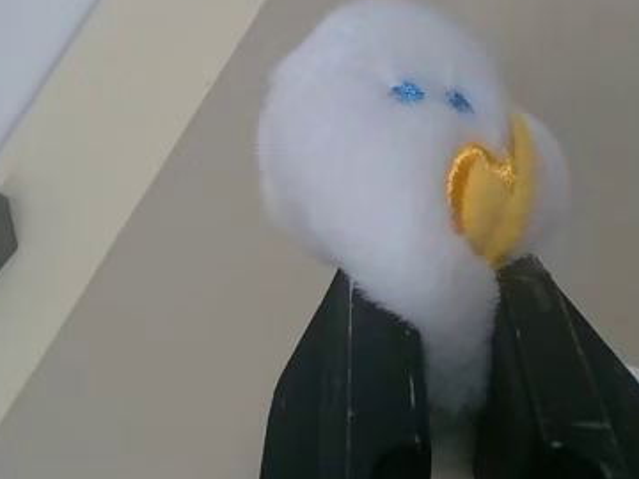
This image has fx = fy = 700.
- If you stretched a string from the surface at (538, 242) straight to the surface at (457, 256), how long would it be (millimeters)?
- 16 mm.
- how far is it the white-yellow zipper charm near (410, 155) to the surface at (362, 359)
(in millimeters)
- 21 mm.
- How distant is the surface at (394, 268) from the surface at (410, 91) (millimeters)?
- 21 mm.
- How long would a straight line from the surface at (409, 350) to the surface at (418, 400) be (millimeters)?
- 5 mm.
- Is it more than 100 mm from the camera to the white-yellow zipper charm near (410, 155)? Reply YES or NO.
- NO.
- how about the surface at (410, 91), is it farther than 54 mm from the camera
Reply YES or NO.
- YES.
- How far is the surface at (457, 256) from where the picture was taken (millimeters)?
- 69 mm.
